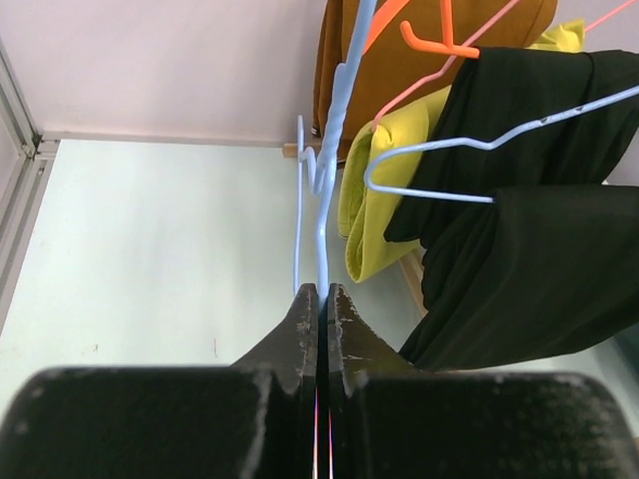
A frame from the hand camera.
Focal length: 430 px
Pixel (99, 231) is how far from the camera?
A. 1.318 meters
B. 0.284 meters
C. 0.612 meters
C

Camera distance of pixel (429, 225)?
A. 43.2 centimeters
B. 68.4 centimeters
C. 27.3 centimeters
A

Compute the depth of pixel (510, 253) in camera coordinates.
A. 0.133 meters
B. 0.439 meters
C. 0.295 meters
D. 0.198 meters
C

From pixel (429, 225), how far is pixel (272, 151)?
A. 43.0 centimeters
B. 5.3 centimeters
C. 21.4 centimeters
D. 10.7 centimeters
A

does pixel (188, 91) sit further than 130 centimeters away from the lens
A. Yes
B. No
B

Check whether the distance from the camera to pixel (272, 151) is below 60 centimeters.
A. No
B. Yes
A

